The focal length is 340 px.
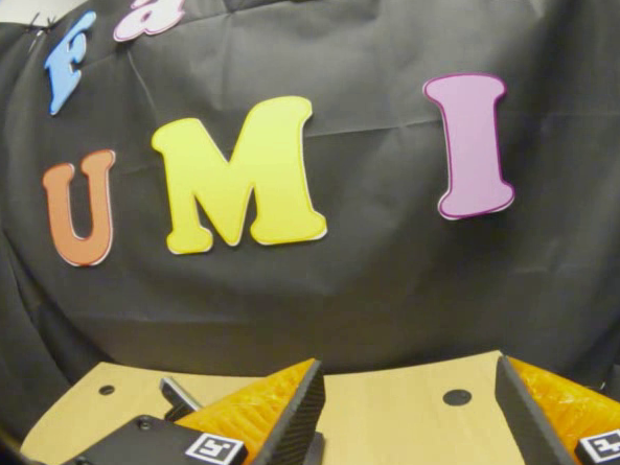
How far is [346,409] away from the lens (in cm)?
58.2

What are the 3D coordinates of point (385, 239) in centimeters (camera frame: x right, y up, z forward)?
(14.7, -1.7, 64.9)

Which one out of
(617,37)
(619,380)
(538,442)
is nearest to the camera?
(538,442)

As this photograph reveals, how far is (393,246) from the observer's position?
25.61 inches

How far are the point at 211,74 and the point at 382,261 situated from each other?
1.995ft

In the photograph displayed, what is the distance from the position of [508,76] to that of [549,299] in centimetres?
59.2

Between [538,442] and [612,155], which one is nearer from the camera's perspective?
[538,442]

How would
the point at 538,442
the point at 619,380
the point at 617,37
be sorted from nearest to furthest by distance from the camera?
the point at 538,442 < the point at 617,37 < the point at 619,380

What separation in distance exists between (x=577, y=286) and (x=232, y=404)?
82.4 cm

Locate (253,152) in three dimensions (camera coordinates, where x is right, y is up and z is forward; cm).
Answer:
(-12.2, 18.2, 67.2)

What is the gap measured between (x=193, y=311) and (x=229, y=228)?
0.25 metres

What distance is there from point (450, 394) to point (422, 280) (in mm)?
275

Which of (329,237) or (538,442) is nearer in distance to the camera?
(538,442)

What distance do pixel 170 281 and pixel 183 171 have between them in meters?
0.28

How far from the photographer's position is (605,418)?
2.25 inches

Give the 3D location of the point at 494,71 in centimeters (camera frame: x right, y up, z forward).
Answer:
(35.7, 38.8, 55.0)

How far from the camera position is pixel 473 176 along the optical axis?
595 millimetres

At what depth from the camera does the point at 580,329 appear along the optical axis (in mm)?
625

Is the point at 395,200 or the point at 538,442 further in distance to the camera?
the point at 395,200

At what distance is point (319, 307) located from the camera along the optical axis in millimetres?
703

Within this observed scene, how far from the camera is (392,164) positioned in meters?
0.62

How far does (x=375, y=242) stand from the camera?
2.142 ft

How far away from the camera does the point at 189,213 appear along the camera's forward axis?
2.338 feet
